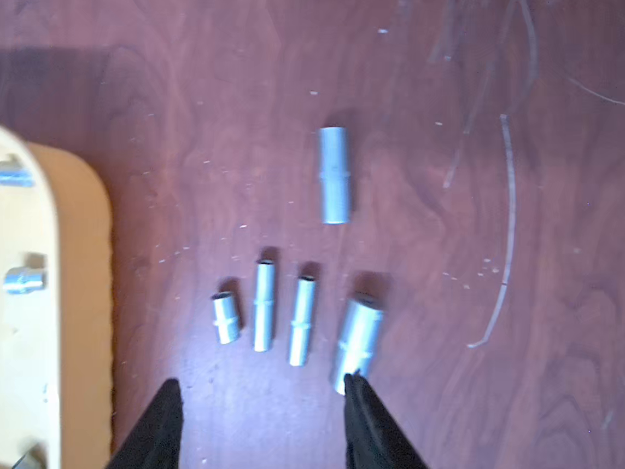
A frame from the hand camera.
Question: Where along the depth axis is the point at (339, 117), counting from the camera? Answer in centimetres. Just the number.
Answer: 19.9

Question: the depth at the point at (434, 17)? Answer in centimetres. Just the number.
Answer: 18.8

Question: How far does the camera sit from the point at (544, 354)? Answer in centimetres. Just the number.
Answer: 21.0

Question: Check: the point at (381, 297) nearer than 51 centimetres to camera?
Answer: yep

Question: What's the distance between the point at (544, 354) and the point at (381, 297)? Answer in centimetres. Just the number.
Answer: 8.3

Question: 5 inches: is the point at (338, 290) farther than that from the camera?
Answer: yep

